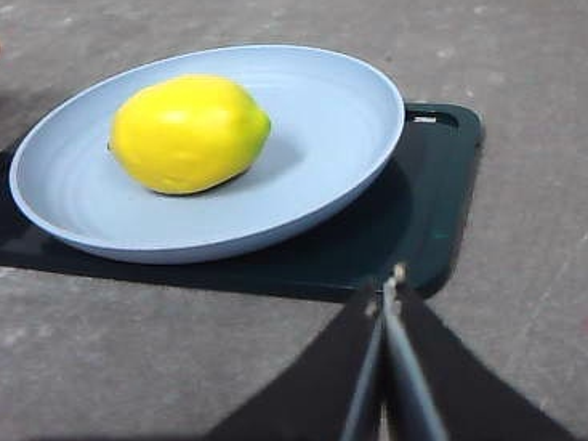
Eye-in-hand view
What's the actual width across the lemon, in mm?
Close to 70 millimetres.

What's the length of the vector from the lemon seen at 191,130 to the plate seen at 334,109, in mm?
The distance is about 99 millimetres.

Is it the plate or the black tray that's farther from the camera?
The plate, by depth.

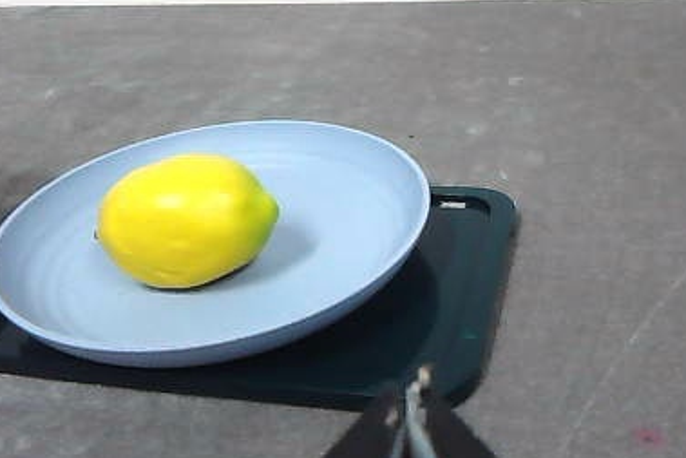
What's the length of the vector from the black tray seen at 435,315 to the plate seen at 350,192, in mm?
The distance is about 99 millimetres.

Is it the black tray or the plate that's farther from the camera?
The plate, by depth.

